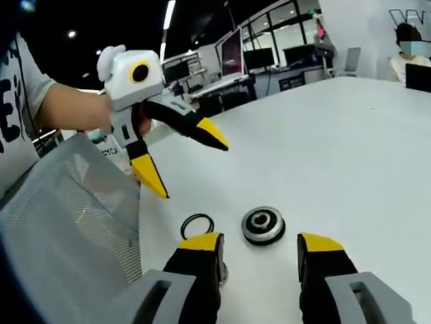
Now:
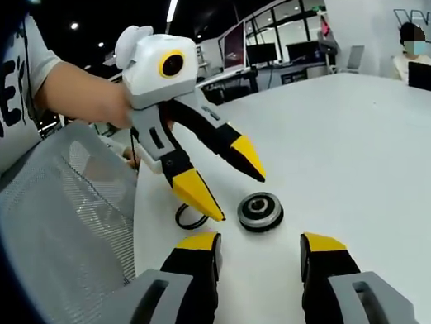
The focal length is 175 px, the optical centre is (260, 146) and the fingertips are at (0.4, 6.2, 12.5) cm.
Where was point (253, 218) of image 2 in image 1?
[257, 232]
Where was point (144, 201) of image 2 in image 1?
[149, 214]
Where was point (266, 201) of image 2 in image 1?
[268, 215]
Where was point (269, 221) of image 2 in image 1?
[271, 234]
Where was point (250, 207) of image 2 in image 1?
[253, 222]
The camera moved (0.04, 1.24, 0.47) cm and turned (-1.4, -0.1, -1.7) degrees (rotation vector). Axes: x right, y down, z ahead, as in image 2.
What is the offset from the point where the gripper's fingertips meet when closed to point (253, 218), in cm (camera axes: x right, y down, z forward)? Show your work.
In image 1: (257, 232)
Lens distortion: small
Without the rotation = (257, 232) rotated by (1.4, 0.1, 1.7) degrees = (255, 227)
Shift in y = 227 − 218 = 9 px, too small to triangulate
Depth ≈ 14.7 cm
Right of the camera ≈ -0.6 cm
Down from the camera ≈ 6.4 cm
Offset = (right, down, depth) − fingertips = (-0.6, 6.4, 14.7) − (0.4, 6.2, 12.5) = (-1.0, 0.2, 2.2) cm
Would closing now pinch that exact spot? no
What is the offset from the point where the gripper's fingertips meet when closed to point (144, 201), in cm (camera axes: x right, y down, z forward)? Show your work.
In image 1: (149, 214)
Lens distortion: too large to triangulate
Depth ≈ 21.7 cm
Right of the camera ≈ -17.9 cm
Down from the camera ≈ 8.4 cm
Offset = (right, down, depth) − fingertips = (-17.9, 8.4, 21.7) − (0.4, 6.2, 12.5) = (-18.3, 2.2, 9.2) cm
Would closing now pinch that exact spot? no
